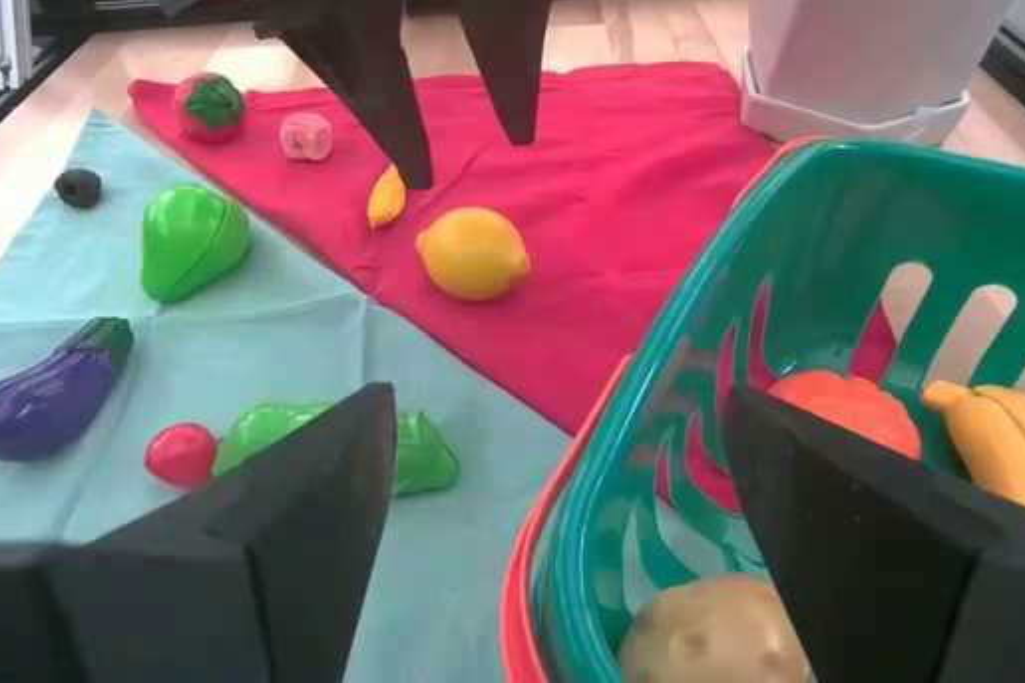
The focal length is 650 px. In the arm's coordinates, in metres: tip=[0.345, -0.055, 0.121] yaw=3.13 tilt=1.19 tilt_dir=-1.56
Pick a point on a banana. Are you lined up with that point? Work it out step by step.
Banana: pixel (1024, 455)
Where the gripper would land if it went straight down: (555, 535)
Offset right in the image ≈ 0.152 m
Offset up in the image ≈ 0.055 m
Image right, in the arm's axes = (cos(yaw), sin(yaw)) = (cos(3.13), sin(3.13)) = (-1.000, 0.012)
Image up, in the arm's axes = (-sin(yaw), cos(yaw)) = (-0.012, -1.000)
Move = offset right × image right + offset up × image up = 0.152 × (-1.000, 0.012) + 0.055 × (-0.012, -1.000) = (-0.153, -0.053) m
Target = tip + move = (0.345, -0.055) + (-0.153, -0.053) = (0.192, -0.108) m
Distance to move = √((-0.153)² + (-0.053)²) = 0.162 m
Lined up (within 0.02 m)? 0.162 ≥ 0.02, so no
